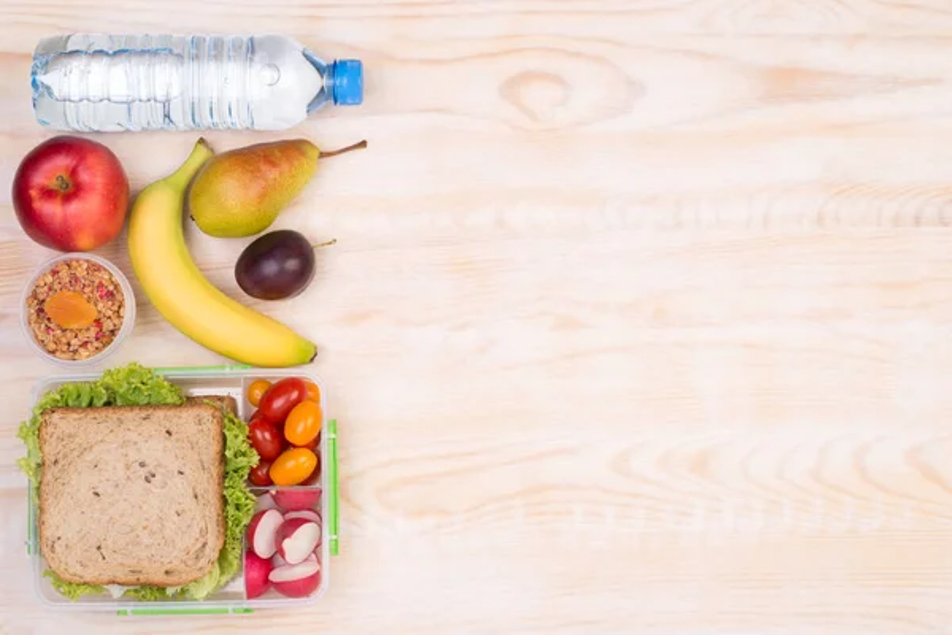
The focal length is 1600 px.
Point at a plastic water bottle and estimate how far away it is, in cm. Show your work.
Location: (184, 81)
Opposite edges: (32, 81), (362, 81)
Span in pixels = 362 - 32 = 330 px
Real span ≈ 21.6 cm
Distance from the camera = focal length × real span / span in pixels = 1600 × 21.6 / 330 = 104.7 cm
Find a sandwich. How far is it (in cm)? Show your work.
Location: (137, 488)
Opposite edges: (57, 389), (219, 586)
Span in pixels = √((219 - 57)² + (586 - 389)²) = 255 px
Real span ≈ 16.2 cm
Distance from the camera = focal length × real span / span in pixels = 1600 × 16.2 / 255 = 101.6 cm
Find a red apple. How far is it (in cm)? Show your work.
Location: (70, 194)
Opposite edges: (21, 162), (121, 226)
Span in pixels = √((121 - 21)² + (226 - 162)²) = 119 px
Real span ≈ 7.6 cm
Distance from the camera = focal length × real span / span in pixels = 1600 × 7.6 / 119 = 102.2 cm
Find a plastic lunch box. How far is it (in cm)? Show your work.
Location: (237, 586)
Opposite edges: (49, 605), (326, 418)
Span in pixels = √((326 - 49)² + (605 - 418)²) = 334 px
Real span ≈ 21.8 cm
Distance from the camera = focal length × real span / span in pixels = 1600 × 21.8 / 334 = 104.4 cm
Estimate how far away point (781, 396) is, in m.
1.07
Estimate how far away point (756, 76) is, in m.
1.08
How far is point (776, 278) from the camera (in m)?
1.07
